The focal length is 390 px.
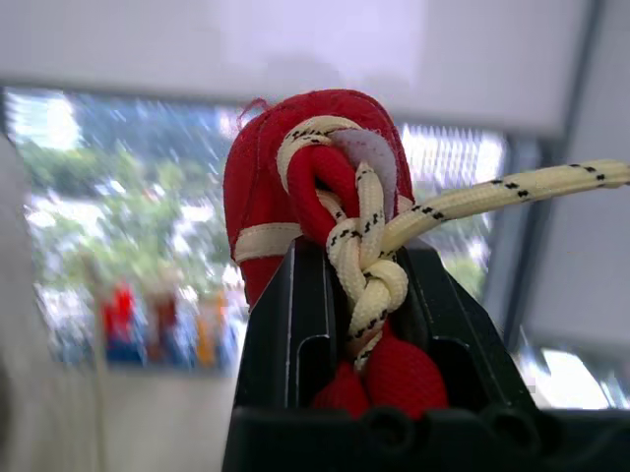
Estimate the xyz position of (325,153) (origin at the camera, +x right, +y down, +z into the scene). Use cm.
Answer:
(0.2, -1.7, 7.9)

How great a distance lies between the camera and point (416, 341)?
64mm

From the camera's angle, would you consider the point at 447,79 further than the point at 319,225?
Yes

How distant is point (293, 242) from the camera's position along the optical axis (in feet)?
0.258

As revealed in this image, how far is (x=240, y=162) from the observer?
119 mm

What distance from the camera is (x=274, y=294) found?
6.7cm

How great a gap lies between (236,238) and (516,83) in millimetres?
871

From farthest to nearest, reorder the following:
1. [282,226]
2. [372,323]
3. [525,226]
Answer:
1. [525,226]
2. [282,226]
3. [372,323]

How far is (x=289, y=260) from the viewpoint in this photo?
7.4 cm

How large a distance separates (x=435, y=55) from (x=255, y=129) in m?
0.801

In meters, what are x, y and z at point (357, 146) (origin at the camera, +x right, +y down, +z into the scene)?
(0.009, -0.018, 0.079)

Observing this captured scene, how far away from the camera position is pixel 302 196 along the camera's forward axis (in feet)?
0.257

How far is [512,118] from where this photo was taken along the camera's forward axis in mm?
810

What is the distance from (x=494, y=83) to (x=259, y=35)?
500mm

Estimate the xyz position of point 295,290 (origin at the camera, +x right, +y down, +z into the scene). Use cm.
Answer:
(-0.3, 0.9, 6.6)

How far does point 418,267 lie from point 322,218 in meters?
0.020

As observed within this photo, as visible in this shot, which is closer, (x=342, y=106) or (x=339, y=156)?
(x=339, y=156)

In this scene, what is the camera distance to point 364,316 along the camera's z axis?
6.5cm

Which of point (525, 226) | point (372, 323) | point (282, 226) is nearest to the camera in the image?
point (372, 323)

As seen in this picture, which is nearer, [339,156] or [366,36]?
[339,156]

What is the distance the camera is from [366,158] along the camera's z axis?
0.255ft

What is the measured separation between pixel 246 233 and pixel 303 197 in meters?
0.036

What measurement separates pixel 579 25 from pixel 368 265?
0.961 meters
